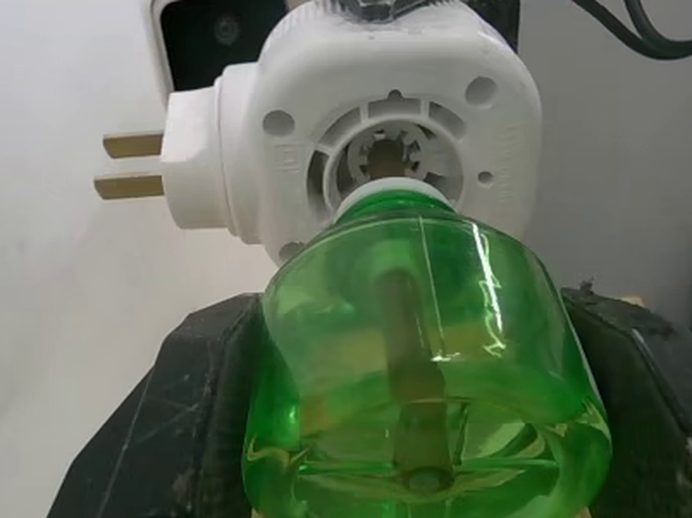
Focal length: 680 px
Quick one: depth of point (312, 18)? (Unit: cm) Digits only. 12.2
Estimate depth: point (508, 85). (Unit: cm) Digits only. 11.6
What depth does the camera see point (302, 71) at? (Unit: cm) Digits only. 11.4
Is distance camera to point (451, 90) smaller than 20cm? yes
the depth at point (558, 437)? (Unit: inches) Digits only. 2.9
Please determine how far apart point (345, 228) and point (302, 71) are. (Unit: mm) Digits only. 38
